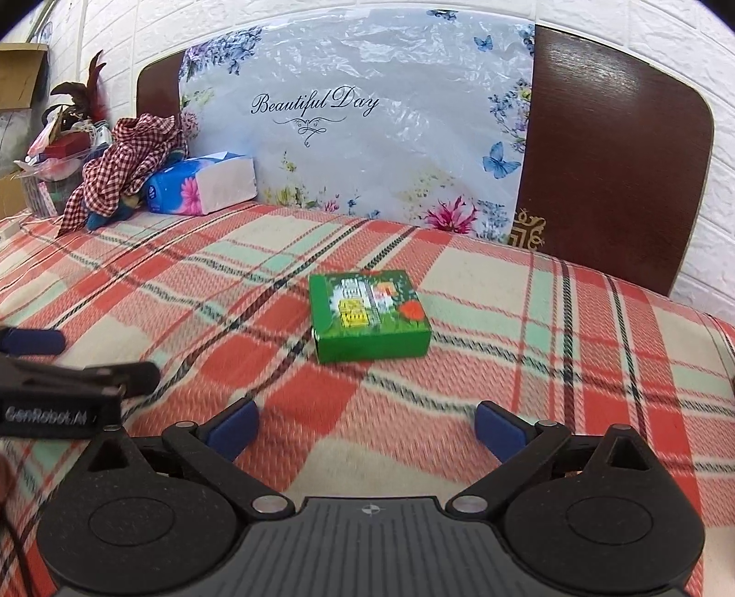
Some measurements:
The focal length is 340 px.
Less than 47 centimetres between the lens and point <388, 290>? Yes
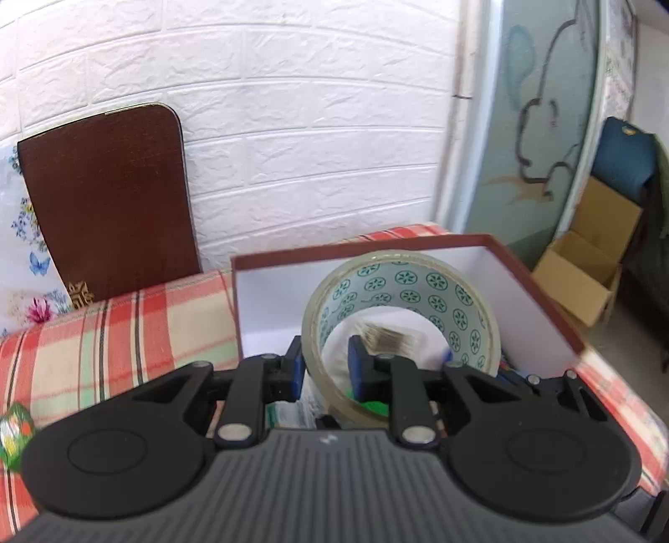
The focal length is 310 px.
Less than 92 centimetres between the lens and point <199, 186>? Yes
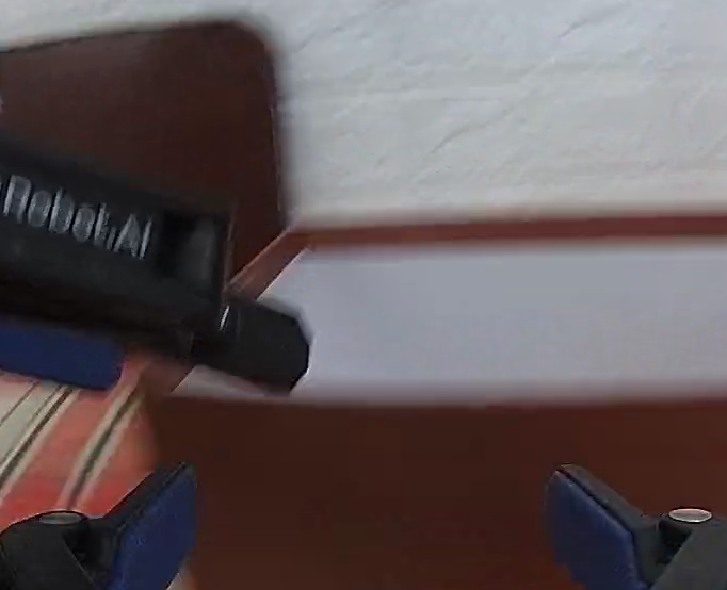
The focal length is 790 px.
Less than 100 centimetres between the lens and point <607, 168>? Yes
